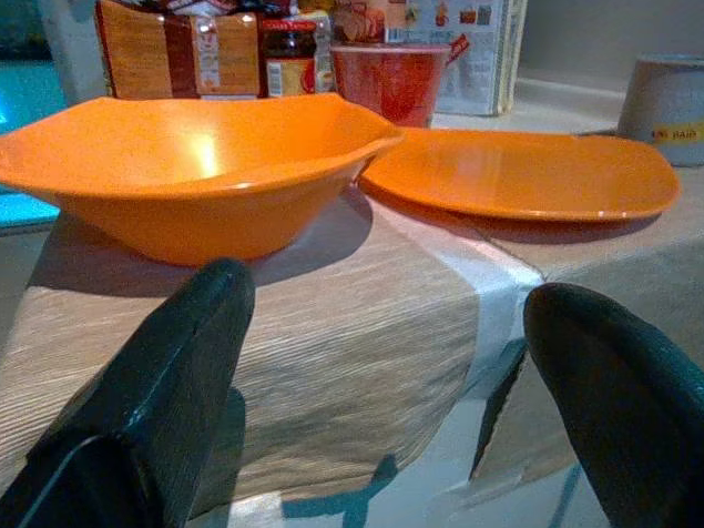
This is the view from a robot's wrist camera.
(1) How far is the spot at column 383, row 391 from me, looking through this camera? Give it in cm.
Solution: about 19.0 centimetres
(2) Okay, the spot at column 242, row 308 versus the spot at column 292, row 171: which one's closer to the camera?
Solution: the spot at column 242, row 308
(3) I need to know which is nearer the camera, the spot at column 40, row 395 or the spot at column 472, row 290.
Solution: the spot at column 40, row 395
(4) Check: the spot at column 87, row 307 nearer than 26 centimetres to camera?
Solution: yes
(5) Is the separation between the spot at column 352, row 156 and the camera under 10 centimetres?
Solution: no
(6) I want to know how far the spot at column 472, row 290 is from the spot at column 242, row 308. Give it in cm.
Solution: about 13.5 centimetres
